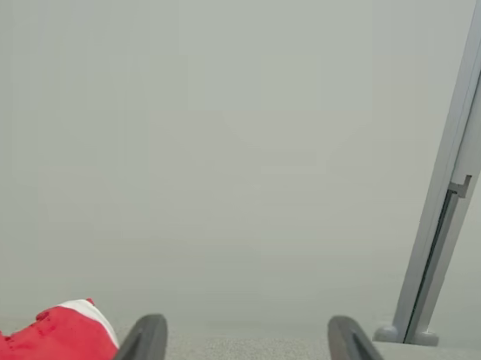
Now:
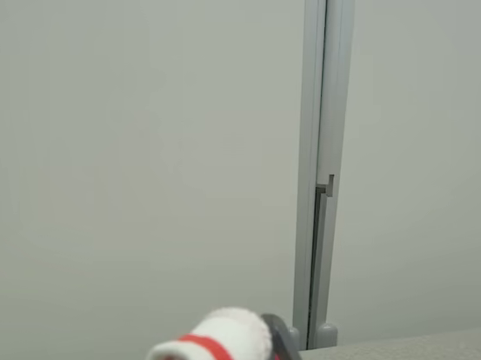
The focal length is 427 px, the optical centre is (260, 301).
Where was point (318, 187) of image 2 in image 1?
[451, 186]
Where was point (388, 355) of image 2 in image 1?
out of view
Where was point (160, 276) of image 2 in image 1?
[275, 249]
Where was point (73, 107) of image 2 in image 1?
[231, 75]
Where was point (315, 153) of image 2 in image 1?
[455, 151]
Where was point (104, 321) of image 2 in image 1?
[216, 281]
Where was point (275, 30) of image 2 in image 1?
[440, 21]
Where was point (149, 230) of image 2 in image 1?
[274, 202]
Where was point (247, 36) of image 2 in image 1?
[411, 24]
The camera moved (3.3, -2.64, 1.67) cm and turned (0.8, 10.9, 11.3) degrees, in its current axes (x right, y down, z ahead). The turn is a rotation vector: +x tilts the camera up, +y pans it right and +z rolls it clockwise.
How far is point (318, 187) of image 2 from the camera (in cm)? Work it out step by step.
Match in image 1: (451, 186)
Lens distortion: small
With the camera's turn undone = (451, 186) rotated by (-0.8, -10.9, -11.3) degrees = (337, 173)
Shift in x = 337 - 318 = 19 px
Pixels from centre = 337 - 260 = 77 px
Depth = (focal length · move right - pixels from centre · move ahead) / shift = (427 · 3.3 - 77 · 1.67) / 19 = (1409.1 - 128.59) / 19 = 1280.51 / 19 = 67.4 cm
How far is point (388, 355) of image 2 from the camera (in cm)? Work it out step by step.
Match in image 1: out of view, so can't triangulate
Depth by eye ≈ 43.1 cm
